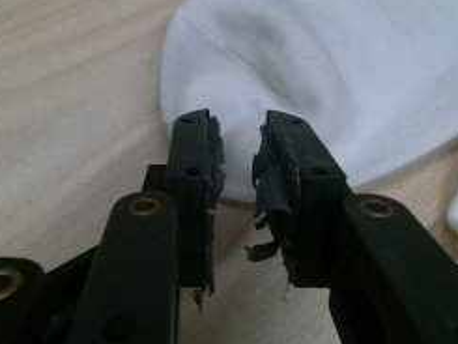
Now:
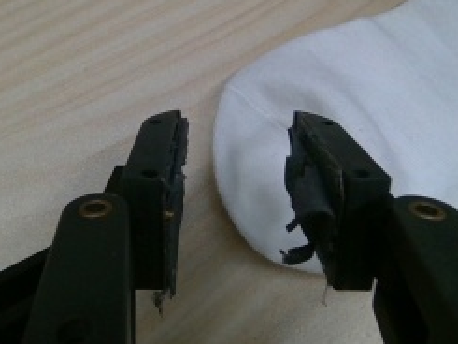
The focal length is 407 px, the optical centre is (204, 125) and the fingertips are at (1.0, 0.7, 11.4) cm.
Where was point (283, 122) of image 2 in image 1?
[234, 49]
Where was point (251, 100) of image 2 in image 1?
[201, 25]
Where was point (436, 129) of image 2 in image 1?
[391, 61]
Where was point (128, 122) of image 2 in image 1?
[84, 47]
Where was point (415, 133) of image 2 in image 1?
[370, 65]
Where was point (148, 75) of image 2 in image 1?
[106, 2]
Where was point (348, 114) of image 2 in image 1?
[301, 44]
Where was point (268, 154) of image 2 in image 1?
[217, 81]
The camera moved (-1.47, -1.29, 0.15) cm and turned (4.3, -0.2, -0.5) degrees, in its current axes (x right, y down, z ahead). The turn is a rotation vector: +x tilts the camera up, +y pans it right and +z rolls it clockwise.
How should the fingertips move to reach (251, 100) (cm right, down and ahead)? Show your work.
Same point in image 1: (201, 25)
Lens distortion: small
Corrected for the turn = (201, 25) rotated by (-4.3, 0.2, 0.5) degrees = (203, 57)
Shift in x = 203 - 251 = -48 px
Pixels from centre = 203 - 204 = -1 px
Depth = (focal length × move right - pixels from centre × move ahead) / shift = (407 × (-1.47) - (-1) × 0.15) / (-48) = (-598.29 - (-0.15)) / (-48) = -598.14 / (-48) = 12.5 cm
Right of the camera = (x - centre x) × depth / focal length = (251 - 204) × 12.5 / 407 = 1.4 cm
Down from the camera = (y - centre y) × depth / focal length = (100 - 125) × 12.5 / 407 = -0.8 cm
Offset = (right, down, depth) - fingertips = (1.4, -0.8, 12.5) - (1.0, 0.7, 11.4) = (0.4, -1.5, 1.1) cm
Would the fingertips close on that exact spot? no
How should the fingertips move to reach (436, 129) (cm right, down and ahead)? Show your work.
Same point in image 1: (391, 61)
Lens distortion: small
Corrected for the turn = (391, 61) rotated by (-4.3, 0.2, 0.5) degrees = (391, 94)
Shift in x = 391 - 436 = -45 px
Pixels from centre = 391 - 204 = 187 px
Depth = (focal length × move right - pixels from centre × move ahead) / shift = (407 × (-1.47) - 187 × 0.15) / (-45) = (-598.29 - 28.05) / (-45) = -626.34 / (-45) = 13.9 cm
Right of the camera = (x - centre x) × depth / focal length = (436 - 204) × 13.9 / 407 = 7.9 cm
Down from the camera = (y - centre y) × depth / focal length = (129 - 125) × 13.9 / 407 = 0.1 cm
Offset = (right, down, depth) - fingertips = (7.9, 0.1, 13.9) - (1.0, 0.7, 11.4) = (6.9, -0.6, 2.5) cm
Would the fingertips close on that exact spot? no
